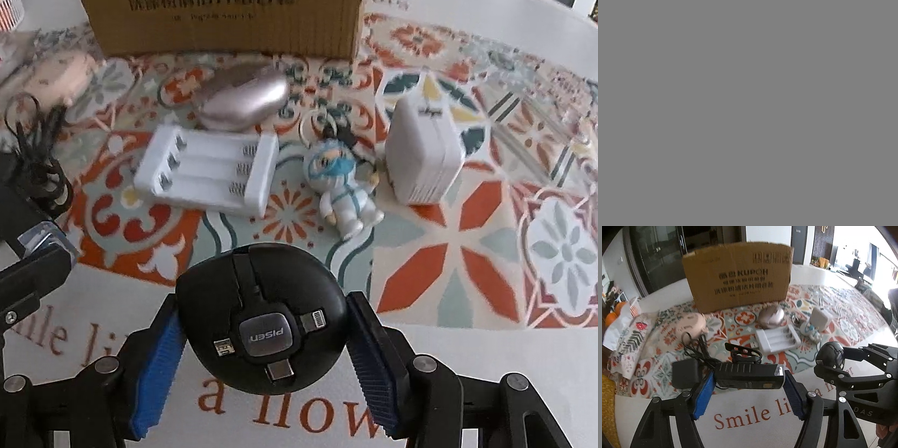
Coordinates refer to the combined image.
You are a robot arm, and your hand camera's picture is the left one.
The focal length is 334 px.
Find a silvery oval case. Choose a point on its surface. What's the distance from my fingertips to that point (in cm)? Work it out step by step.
Where the fingertips would meet: pixel (266, 305), depth ≈ 12.9 cm
Silvery oval case: pixel (245, 102), depth ≈ 18.5 cm
Forward = object depth - fingertip depth = 18.5 - 12.9 = 5.6 cm
Right of the fingertips ≈ -1.2 cm
Down from the fingertips ≈ -10.1 cm
Distance = √(forward² + right² + down²) = √(5.6² + (-1.2)² + (-10.1)²) = 11.6 cm
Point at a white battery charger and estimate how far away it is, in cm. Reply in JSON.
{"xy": [210, 172], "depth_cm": 18.4}
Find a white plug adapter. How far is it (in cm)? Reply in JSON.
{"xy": [421, 149], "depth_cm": 13.7}
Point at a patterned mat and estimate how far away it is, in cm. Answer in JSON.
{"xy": [501, 220], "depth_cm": 16.1}
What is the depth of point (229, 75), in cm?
19.2
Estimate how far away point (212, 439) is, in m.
0.12
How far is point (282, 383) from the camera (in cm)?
9.8
